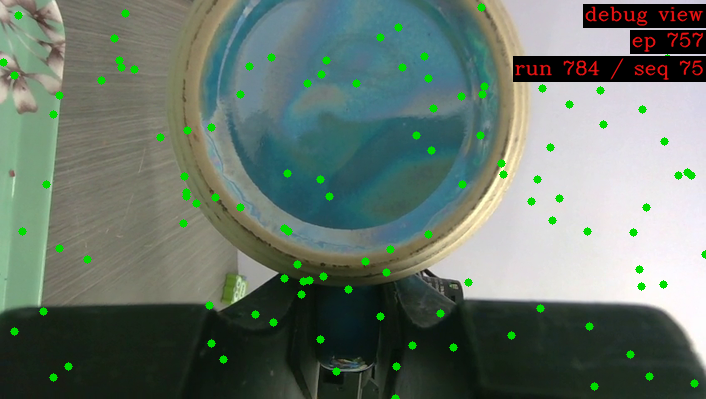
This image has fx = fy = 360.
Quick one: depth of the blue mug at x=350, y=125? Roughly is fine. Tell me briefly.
Roughly 89 mm.

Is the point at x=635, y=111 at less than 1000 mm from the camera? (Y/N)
Y

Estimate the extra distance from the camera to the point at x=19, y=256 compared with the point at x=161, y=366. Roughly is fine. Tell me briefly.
Roughly 216 mm.

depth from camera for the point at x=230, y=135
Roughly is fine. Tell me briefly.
About 90 mm.

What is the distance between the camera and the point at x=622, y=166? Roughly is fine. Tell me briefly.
572 mm.

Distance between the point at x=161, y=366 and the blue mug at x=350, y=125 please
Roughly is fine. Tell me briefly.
Estimated: 69 mm.

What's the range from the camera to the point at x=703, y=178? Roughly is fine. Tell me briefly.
About 557 mm from the camera.

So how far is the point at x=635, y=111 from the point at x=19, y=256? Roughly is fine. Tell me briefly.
About 757 mm.

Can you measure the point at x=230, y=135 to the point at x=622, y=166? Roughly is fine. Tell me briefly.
It's about 671 mm.

